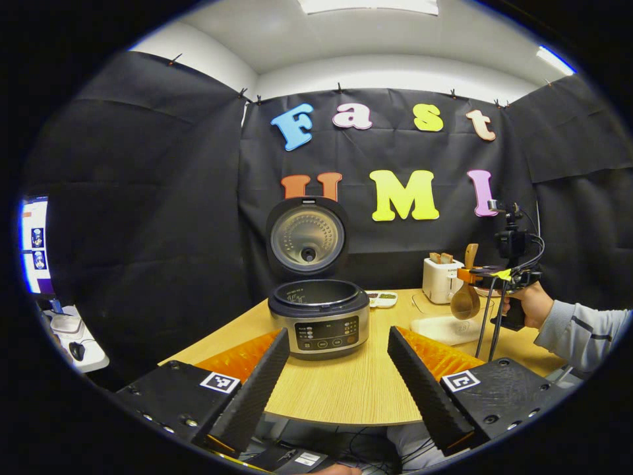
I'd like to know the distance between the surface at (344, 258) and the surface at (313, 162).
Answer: 717 mm
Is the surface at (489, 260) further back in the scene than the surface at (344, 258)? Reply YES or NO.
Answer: YES
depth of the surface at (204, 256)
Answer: 911 mm
